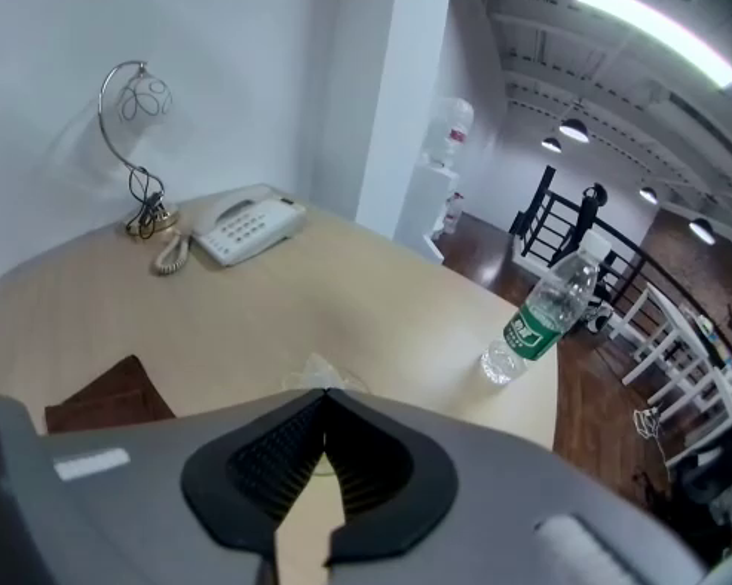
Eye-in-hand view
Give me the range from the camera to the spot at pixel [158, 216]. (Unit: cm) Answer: about 37.2 centimetres
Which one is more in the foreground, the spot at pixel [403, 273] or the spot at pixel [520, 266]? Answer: the spot at pixel [403, 273]
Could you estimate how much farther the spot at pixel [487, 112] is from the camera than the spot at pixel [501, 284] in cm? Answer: about 71.6 centimetres
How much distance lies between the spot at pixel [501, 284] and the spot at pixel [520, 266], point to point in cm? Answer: about 65.1 centimetres
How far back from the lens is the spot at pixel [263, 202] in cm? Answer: about 44.2 centimetres
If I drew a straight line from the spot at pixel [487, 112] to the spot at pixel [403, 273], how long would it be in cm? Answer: about 455.1 centimetres
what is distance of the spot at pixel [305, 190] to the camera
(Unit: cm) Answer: about 96.3 centimetres
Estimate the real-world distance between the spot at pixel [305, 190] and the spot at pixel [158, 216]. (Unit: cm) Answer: about 69.4 centimetres
